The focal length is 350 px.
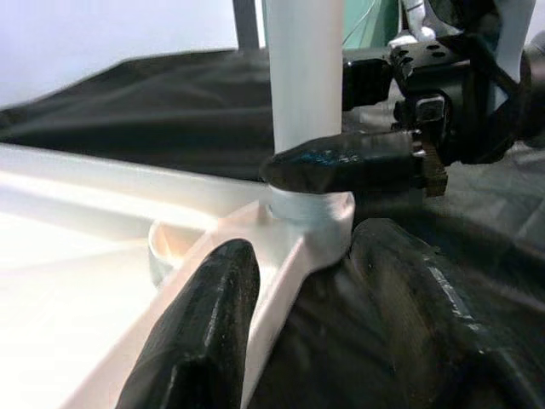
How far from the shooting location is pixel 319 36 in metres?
0.158

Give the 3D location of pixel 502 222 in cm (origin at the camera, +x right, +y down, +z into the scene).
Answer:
(14.8, 1.3, 22.5)

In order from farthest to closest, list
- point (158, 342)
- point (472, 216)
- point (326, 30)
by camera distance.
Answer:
point (472, 216) > point (326, 30) > point (158, 342)

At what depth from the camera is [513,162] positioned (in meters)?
0.277

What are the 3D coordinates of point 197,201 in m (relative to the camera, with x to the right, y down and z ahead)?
(-0.051, -0.001, 0.224)

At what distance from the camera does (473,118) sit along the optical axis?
0.535 feet

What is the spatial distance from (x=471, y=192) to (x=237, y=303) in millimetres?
237

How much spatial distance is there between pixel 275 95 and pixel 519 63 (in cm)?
11.1

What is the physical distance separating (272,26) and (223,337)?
0.482 ft

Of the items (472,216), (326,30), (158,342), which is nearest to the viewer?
(158,342)

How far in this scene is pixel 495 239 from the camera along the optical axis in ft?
0.705

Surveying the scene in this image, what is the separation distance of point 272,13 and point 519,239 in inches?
7.70

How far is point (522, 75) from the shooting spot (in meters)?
0.153

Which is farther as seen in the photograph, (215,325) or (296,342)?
(296,342)

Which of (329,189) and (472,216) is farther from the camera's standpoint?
(472,216)

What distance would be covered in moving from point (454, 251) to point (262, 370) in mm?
135

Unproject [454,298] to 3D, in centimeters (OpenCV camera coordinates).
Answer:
(3.2, 1.7, 6.1)

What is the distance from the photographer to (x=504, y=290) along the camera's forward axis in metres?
0.187

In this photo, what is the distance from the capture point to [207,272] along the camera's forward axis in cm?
7.5

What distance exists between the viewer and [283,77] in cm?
16.9

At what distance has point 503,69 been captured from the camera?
150mm

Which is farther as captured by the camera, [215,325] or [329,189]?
[329,189]

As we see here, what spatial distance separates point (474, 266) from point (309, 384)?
12.1 cm
